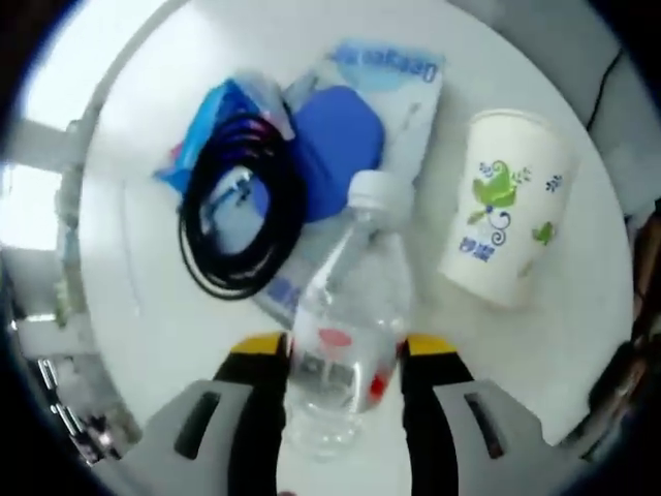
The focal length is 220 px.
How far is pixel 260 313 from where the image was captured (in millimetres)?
153

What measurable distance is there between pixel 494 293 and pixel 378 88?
0.15 metres

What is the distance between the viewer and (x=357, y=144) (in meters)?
0.13

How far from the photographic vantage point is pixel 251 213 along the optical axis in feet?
0.47

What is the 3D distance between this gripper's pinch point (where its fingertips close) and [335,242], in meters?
0.05

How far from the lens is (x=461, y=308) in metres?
0.12

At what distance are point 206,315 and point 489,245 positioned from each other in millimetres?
216

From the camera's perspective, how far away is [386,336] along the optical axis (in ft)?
0.28

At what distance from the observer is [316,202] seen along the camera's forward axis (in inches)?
5.19

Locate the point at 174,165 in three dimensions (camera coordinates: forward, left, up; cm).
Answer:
(14.1, 14.3, 6.6)

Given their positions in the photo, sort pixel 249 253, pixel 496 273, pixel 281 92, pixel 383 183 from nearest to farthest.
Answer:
1. pixel 496 273
2. pixel 383 183
3. pixel 249 253
4. pixel 281 92

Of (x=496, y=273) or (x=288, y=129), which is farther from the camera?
(x=288, y=129)

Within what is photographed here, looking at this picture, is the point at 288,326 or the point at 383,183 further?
the point at 288,326

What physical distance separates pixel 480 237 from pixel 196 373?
280mm

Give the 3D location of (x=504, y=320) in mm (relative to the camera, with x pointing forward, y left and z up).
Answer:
(112, -114, -54)

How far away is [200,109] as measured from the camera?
12.3 cm

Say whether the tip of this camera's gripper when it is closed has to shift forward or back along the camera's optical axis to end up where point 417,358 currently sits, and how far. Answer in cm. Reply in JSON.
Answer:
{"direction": "back", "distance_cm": 4.5}

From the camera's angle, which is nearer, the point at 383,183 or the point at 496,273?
the point at 496,273

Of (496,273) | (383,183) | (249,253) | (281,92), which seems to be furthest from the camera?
(281,92)

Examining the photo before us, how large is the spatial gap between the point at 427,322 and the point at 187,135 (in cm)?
23.2

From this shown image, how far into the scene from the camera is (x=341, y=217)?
12.9cm

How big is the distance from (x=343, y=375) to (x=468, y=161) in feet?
0.37

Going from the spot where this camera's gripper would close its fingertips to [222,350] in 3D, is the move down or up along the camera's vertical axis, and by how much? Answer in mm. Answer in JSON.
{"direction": "down", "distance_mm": 48}

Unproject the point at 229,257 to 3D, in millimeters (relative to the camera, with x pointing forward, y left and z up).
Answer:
(129, 71, -10)

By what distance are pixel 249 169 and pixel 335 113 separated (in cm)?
7.0

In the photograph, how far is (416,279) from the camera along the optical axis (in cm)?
12.9

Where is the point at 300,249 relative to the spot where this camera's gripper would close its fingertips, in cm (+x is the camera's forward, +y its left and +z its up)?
(0.9, 2.2, 4.6)
